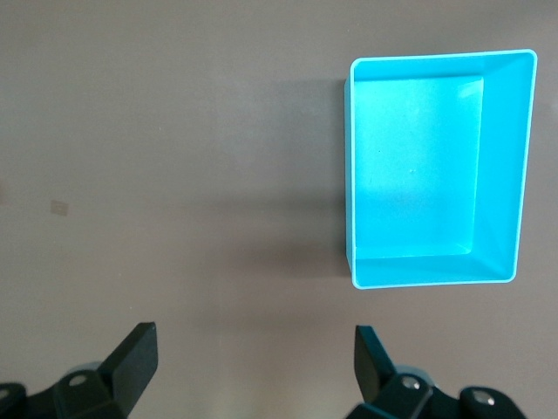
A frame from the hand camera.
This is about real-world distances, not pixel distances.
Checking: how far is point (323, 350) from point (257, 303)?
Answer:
That's roughly 15.6 cm.
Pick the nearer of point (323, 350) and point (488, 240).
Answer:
Point (488, 240) is the nearer one.
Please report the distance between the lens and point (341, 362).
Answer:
Around 63.5 cm.
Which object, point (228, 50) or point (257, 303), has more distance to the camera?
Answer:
point (257, 303)
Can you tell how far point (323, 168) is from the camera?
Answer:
Maybe 56.3 cm.
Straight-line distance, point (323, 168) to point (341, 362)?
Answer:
I'd say 36.8 cm.
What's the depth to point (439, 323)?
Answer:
Its depth is about 61.7 cm.
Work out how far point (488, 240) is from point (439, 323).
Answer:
Roughly 18.1 cm.
